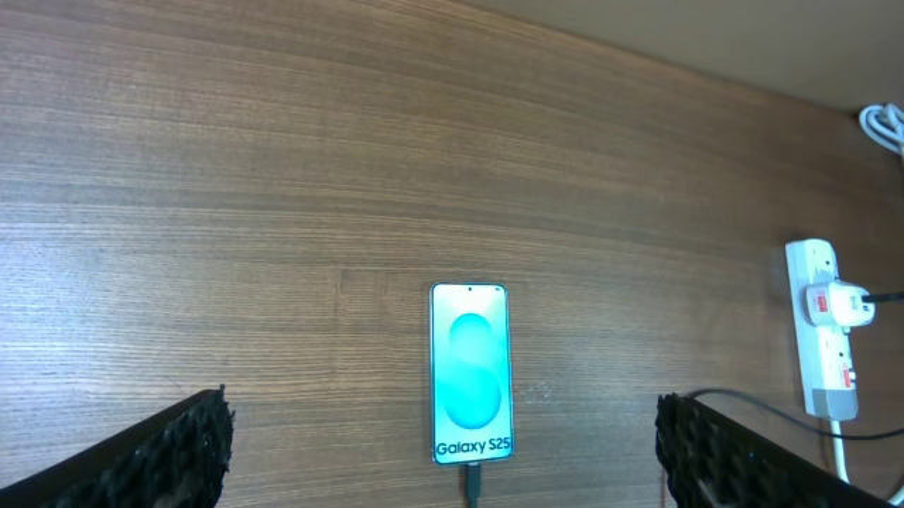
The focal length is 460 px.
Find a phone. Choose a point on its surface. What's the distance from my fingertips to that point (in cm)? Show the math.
Where the fingertips would meet: pixel (448, 417), depth ≈ 9.5 cm
Phone: pixel (469, 305), depth ≈ 39.4 cm
Ahead = object depth − fingertip depth = 39.4 − 9.5 = 29.9 cm
Right of the fingertips ≈ 1.5 cm
Down from the fingertips ≈ 0.9 cm
Distance = √(ahead² + right² + down²) = √(29.9² + 1.5² + 0.9²) = 30.0 cm
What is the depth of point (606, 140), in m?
0.50
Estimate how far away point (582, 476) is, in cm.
40.7
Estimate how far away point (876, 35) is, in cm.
51.4
